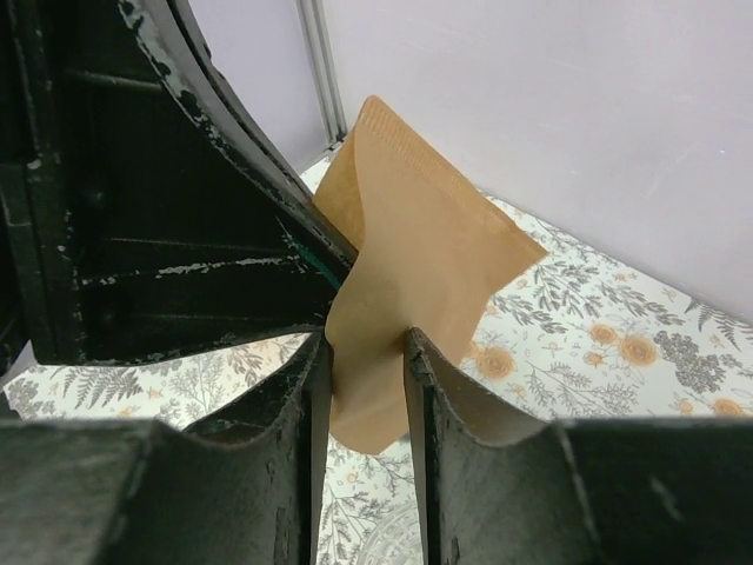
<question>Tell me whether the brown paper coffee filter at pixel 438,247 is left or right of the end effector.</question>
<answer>right</answer>
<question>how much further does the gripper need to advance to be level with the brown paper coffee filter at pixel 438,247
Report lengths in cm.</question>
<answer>2</answer>
